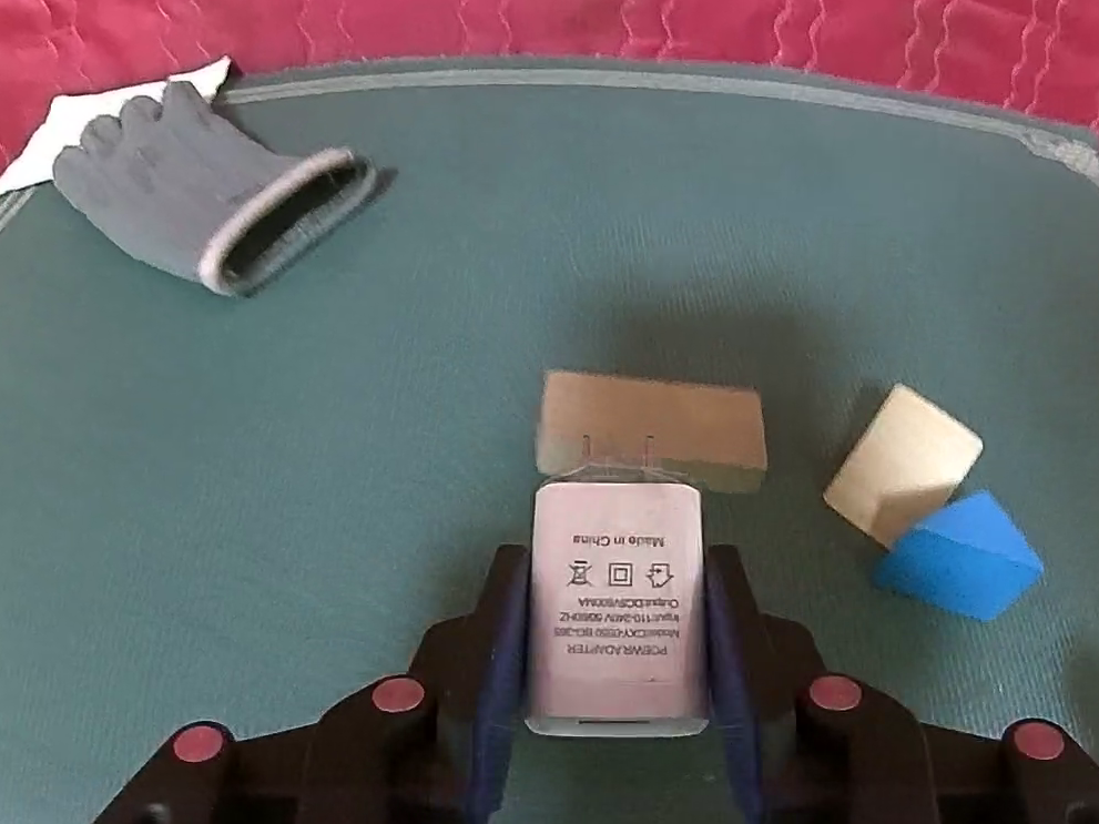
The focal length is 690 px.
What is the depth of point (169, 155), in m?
0.250
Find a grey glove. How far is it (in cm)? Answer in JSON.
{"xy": [172, 184], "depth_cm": 24.0}
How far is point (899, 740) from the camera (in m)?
0.069
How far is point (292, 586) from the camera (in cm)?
15.2
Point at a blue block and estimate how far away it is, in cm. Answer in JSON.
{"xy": [966, 559], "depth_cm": 14.7}
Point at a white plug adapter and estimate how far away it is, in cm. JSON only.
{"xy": [616, 549], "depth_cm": 11.2}
